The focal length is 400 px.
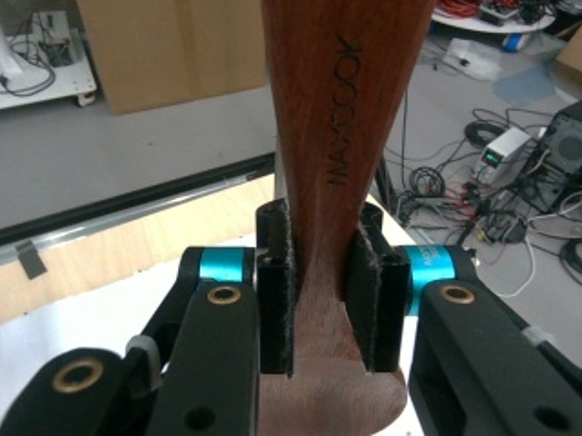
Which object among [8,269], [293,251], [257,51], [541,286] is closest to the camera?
[293,251]

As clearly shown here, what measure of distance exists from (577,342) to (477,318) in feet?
4.594

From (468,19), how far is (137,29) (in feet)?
6.130

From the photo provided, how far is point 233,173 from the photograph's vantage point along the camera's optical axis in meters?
1.517

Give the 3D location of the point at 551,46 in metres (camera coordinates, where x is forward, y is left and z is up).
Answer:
(2.468, -1.592, 1.052)

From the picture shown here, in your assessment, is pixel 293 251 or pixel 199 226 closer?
pixel 293 251

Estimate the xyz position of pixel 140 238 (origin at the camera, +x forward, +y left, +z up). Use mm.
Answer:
(502, 194, -27)

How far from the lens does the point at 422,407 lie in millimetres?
72

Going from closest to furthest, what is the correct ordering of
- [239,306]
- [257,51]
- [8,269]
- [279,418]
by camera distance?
[239,306] < [279,418] < [8,269] < [257,51]

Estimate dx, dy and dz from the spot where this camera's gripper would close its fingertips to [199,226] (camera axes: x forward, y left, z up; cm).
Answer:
(40.8, 12.6, -0.5)

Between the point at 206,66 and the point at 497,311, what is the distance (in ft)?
6.044

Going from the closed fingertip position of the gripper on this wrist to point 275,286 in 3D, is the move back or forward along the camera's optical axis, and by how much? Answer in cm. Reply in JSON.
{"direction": "back", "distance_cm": 3.5}

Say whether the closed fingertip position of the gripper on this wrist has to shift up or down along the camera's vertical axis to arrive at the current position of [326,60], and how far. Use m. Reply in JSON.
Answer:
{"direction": "up", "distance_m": 0.030}

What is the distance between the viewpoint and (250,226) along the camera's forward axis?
1.717ft

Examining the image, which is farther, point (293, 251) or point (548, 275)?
point (548, 275)

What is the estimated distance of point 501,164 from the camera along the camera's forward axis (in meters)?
1.466

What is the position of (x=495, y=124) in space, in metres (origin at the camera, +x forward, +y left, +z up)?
(1.858, -0.942, 0.433)

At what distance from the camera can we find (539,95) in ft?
6.787

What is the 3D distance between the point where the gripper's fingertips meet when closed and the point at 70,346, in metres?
0.378

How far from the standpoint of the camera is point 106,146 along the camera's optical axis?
1.564m

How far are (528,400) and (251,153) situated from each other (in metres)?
1.588

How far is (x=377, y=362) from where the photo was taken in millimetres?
84

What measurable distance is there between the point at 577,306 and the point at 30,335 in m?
1.437

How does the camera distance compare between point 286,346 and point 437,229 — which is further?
point 437,229

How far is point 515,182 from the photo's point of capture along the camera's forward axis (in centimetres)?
148.5

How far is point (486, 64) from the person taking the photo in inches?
87.52

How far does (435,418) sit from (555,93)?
252.7cm
